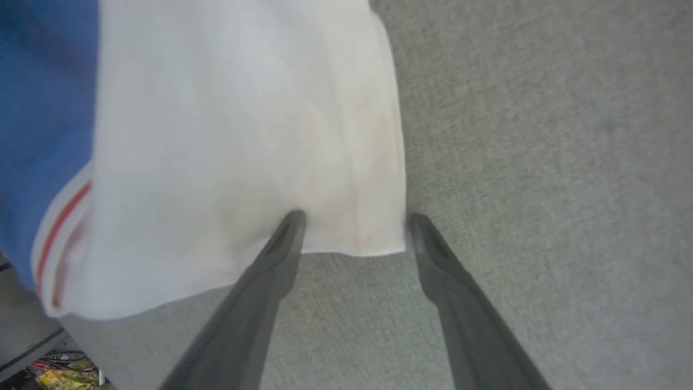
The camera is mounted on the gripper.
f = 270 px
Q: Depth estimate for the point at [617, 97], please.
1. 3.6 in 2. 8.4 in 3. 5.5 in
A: 1
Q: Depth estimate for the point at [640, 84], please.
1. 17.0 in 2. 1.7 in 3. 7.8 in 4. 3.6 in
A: 4
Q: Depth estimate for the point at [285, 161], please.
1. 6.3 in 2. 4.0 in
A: 2
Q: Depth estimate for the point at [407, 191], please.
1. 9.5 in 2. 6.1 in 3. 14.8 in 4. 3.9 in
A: 4
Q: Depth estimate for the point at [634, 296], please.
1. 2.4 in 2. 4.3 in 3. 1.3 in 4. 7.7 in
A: 2
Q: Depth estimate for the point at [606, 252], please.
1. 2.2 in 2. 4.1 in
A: 2
